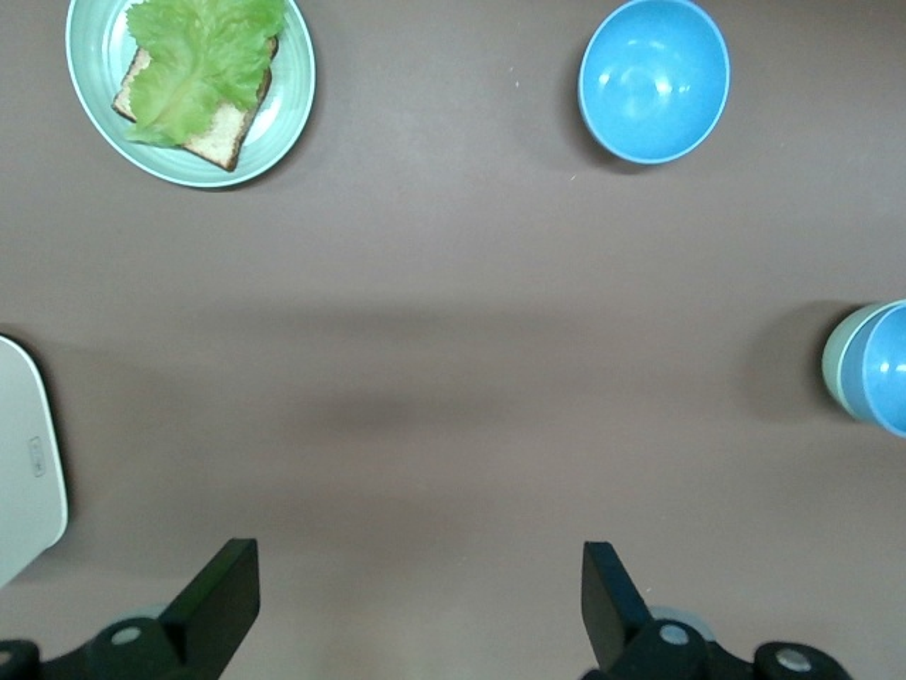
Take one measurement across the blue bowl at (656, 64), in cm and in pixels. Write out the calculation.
True size ~ 13.0 cm
Edge pixels: (579, 82), (729, 82)
Size in pixels = 729 - 579 = 150 px
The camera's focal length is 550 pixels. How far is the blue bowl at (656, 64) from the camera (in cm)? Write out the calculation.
Depth = focal length * true size / size in pixels = 550 * 13.0 / 150 = 47.7 cm
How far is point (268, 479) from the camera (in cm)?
57.8
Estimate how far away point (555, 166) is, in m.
0.52
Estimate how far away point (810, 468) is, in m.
0.64
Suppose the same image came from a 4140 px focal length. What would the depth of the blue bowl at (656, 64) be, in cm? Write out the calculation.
Depth = focal length * true size / size in pixels = 4140 * 13.0 / 150 = 358.8 cm
